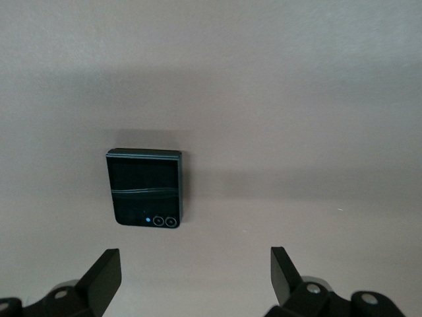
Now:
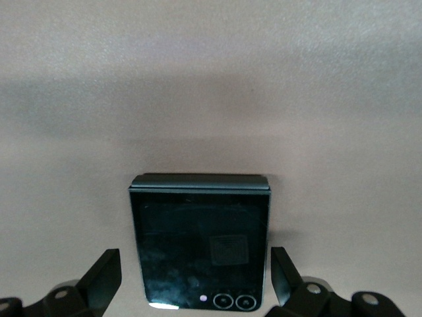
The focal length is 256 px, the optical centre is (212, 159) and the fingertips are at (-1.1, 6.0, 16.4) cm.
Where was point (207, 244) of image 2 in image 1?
[148, 186]
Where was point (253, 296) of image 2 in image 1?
[174, 218]
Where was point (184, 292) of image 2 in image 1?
[137, 215]
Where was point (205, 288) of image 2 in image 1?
[148, 213]
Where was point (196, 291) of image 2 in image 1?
[143, 215]
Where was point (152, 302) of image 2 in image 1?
[119, 221]
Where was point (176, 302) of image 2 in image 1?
[132, 222]
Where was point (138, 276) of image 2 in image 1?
[111, 206]
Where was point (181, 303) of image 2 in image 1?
[135, 222]
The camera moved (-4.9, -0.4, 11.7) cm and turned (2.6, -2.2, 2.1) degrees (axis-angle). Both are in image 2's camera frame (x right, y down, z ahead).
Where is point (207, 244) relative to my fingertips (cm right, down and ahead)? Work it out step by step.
Match in image 1: (148, 186)
Lens distortion: small
With the camera's turn undone = (148, 186) rotated by (-2.6, 2.2, -2.1) degrees = (159, 200)
Disparity in x = 159 - 207 = -48 px
Pixels from centre = 159 - 212 = -53 px
Depth = (focal length * move right - pixels from centre * move ahead) / disparity = (256 * (-4.9) - (-53) * 11.7) / (-48) = (-1254.4 - (-620.1)) / (-48) = -634.3 / (-48) = 13.2 cm
Right of the camera = (x - centre x) * depth / focal length = (207 - 212) * 13.2 / 256 = -0.3 cm
Down from the camera = (y - centre y) * depth / focal length = (244 - 159) * 13.2 / 256 = 4.4 cm
From the fingertips = (right, down, depth) - fingertips = (-0.3, 4.4, 13.2) - (-1.1, 6.0, 16.4) = (0.8, -1.6, -3.2) cm
Between the fingers? no
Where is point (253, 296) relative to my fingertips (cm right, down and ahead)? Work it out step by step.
Match in image 1: (174, 218)
Lens distortion: small
With the camera's turn undone = (174, 218) rotated by (-2.6, 2.2, -2.1) degrees = (186, 231)
Disparity in x = 186 - 253 = -67 px
Pixels from centre = 186 - 212 = -26 px
Depth = (focal length * move right - pixels from centre * move ahead) / disparity = (256 * (-4.9) - (-26) * 11.7) / (-67) = (-1254.4 - (-304.2)) / (-67) = -950.2 / (-67) = 14.2 cm
Right of the camera = (x - centre x) * depth / focal length = (253 - 212) * 14.2 / 256 = 2.3 cm
Down from the camera = (y - centre y) * depth / focal length = (296 - 159) * 14.2 / 256 = 7.6 cm
From the fingertips = (right, down, depth) - fingertips = (2.3, 7.6, 14.2) - (-1.1, 6.0, 16.4) = (3.4, 1.6, -2.2) cm
Between the fingers? maybe
